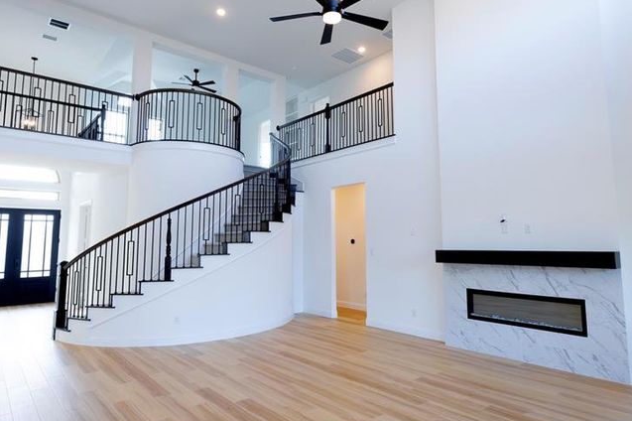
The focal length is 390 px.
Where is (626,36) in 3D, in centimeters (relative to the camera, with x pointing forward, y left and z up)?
(409, -339, 190)

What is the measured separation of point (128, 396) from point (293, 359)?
184cm

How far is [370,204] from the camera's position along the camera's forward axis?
6.85 metres

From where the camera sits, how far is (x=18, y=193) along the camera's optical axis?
9.76 meters

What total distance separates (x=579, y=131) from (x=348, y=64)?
6.25 m

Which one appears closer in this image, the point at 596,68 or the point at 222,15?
the point at 596,68

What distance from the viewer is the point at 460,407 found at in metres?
3.38

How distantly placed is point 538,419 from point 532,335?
66.7 inches

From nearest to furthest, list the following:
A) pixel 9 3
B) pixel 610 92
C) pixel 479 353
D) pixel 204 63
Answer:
pixel 610 92 → pixel 479 353 → pixel 9 3 → pixel 204 63

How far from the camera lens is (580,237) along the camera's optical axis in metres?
4.27

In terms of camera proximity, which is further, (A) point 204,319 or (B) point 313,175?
(B) point 313,175

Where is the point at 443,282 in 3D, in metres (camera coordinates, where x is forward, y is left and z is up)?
(5.62, -1.86, -1.03)

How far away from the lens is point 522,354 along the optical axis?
4.67m

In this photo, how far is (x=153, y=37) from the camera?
8.17 meters

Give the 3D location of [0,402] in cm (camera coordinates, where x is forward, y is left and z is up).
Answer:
(378, 287, -175)

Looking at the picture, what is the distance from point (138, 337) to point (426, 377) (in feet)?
12.9

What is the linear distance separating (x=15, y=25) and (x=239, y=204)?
5672 mm

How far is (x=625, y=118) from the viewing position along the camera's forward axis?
407cm

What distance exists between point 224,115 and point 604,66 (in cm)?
677

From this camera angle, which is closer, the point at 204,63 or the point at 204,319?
the point at 204,319

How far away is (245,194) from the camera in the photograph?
8.11 metres

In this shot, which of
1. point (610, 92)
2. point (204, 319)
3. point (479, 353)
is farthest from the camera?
point (204, 319)

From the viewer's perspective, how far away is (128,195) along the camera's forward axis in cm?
751
